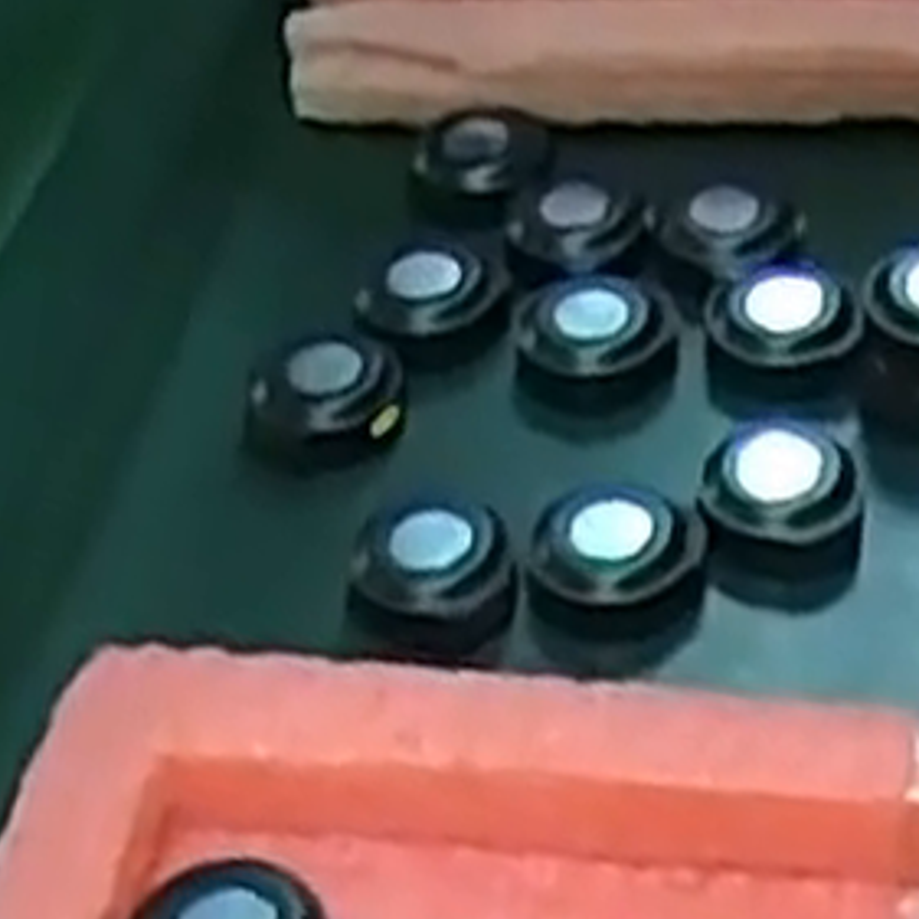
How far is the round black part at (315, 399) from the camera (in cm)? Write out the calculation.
Opposite edges: (245, 399), (405, 399)
True size ≈ 3.0 cm
Size in pixels = 405 − 245 = 160 px
Focal length ≈ 2500 px
Depth = focal length × true size ÷ size in pixels = 2500 × 3.0 ÷ 160 = 46.9 cm
